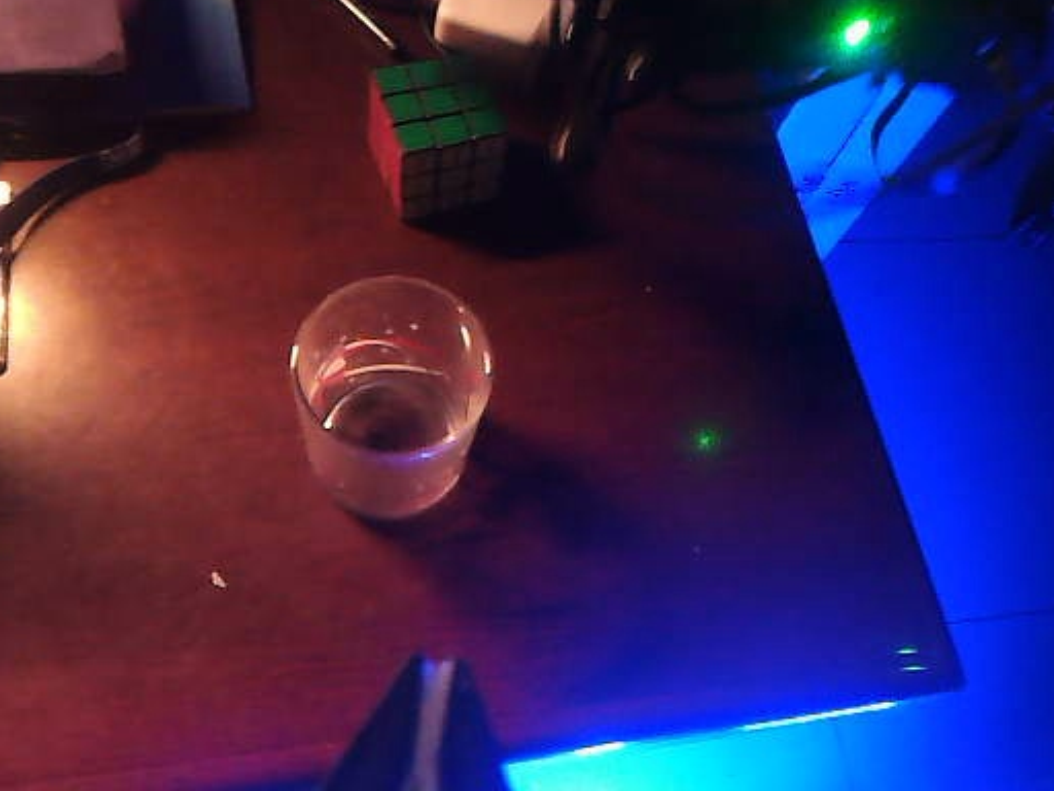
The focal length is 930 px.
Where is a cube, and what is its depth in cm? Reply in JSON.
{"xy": [433, 120], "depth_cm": 47.5}
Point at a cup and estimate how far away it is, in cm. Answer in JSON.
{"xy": [392, 353], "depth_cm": 43.8}
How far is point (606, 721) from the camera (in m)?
0.403
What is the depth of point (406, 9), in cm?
59.4
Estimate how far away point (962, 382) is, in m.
1.449
